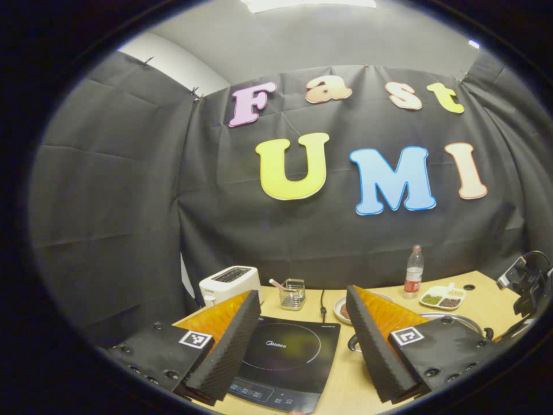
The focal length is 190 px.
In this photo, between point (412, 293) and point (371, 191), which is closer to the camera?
point (412, 293)

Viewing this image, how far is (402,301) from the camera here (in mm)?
476

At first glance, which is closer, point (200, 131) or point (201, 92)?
point (200, 131)

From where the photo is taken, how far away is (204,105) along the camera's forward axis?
1165 millimetres

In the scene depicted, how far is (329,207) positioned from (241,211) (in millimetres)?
411

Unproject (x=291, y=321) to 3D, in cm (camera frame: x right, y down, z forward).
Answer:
(3.3, 36.6, 42.9)

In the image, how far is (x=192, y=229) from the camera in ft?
3.175

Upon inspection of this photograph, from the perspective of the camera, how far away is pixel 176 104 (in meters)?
1.061

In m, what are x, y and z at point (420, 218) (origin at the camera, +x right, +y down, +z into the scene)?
(0.601, 0.051, 0.597)

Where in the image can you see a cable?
[541, 253]

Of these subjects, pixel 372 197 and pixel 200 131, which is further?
pixel 200 131

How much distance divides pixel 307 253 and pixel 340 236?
16.5 centimetres

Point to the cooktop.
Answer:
[286,354]

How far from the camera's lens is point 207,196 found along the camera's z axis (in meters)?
0.946

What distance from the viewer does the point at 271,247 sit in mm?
819

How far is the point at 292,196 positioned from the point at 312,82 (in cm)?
85.5

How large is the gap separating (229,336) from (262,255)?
78.1cm

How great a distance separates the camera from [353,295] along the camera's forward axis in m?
0.117

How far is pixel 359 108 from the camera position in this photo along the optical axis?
74.4 centimetres
